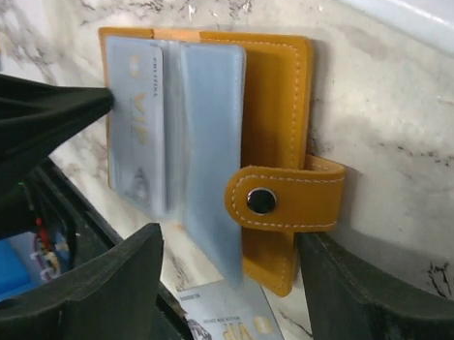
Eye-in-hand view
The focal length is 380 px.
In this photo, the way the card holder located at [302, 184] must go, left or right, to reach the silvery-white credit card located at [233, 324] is left.
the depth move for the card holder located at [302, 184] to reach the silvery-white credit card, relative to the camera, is farther
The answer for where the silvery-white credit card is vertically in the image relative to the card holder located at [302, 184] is down.
